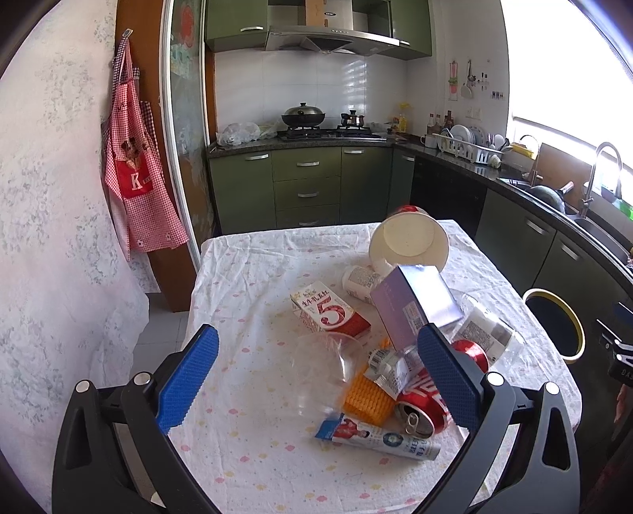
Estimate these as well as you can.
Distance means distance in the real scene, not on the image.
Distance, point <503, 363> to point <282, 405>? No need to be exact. about 0.31 m
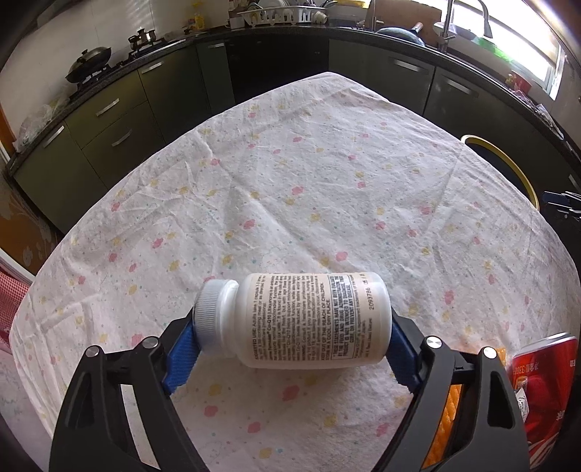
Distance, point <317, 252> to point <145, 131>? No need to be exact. about 1.36 m
